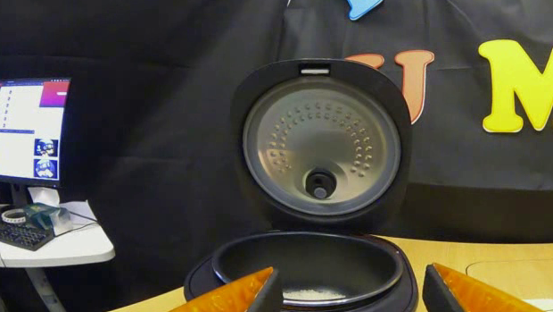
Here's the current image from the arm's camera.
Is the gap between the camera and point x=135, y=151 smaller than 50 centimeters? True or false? False
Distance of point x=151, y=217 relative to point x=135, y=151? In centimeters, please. About 24.3 centimeters
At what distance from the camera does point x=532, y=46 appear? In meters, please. About 0.431 meters
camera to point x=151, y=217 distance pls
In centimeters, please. About 86.3 centimeters
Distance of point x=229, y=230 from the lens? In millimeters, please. About 1016 millimeters
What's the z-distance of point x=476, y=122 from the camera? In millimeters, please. About 568 millimeters
